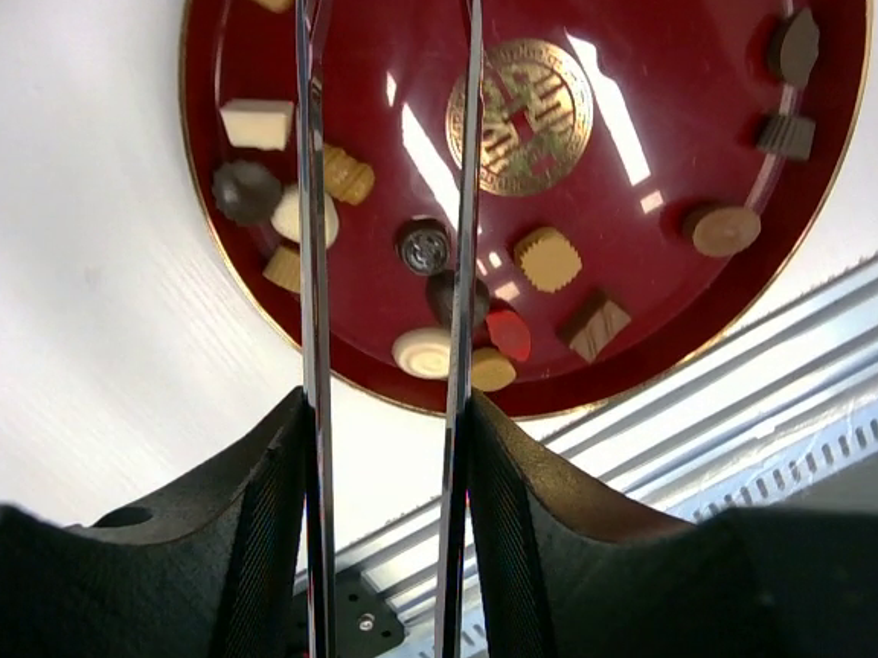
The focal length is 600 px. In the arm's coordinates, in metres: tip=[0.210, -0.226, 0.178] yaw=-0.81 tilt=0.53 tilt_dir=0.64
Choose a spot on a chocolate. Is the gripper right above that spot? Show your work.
Chocolate: at (247, 191)
Where the gripper would land: (365, 251)
Gap right in the image ≈ -0.052 m
Gap up in the image ≈ 0.033 m
Image right, in the arm's axes = (cos(yaw), sin(yaw)) = (cos(-0.81), sin(-0.81)) = (0.689, -0.724)
Image up, in the arm's axes = (-sin(yaw), cos(yaw)) = (0.724, 0.689)
Move = gap right × image right + gap up × image up = -0.052 × (0.689, -0.724) + 0.033 × (0.724, 0.689) = (-0.012, 0.060) m
Goal = tip + move = (0.210, -0.226) + (-0.012, 0.060) = (0.198, -0.166) m
Distance to move = √((-0.012)² + 0.060²) = 0.061 m
Lined up (within 0.02 m)? 0.061 ≥ 0.02, so no
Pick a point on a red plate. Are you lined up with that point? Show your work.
Red plate: at (653, 46)
Where the gripper would land: (365, 251)
Gap right in the image ≈ 0.133 m
Gap up in the image ≈ 0.097 m
Image right, in the arm's axes = (cos(yaw), sin(yaw)) = (cos(-0.81), sin(-0.81)) = (0.689, -0.724)
Image up, in the arm's axes = (-sin(yaw), cos(yaw)) = (0.724, 0.689)
Move = gap right × image right + gap up × image up = 0.133 × (0.689, -0.724) + 0.097 × (0.724, 0.689) = (0.162, -0.029) m
Goal = tip + move = (0.210, -0.226) + (0.162, -0.029) = (0.372, -0.255) m
Distance to move = √(0.162² + (-0.029)²) = 0.165 m
Lined up (within 0.02 m)? 0.165 ≥ 0.02, so no
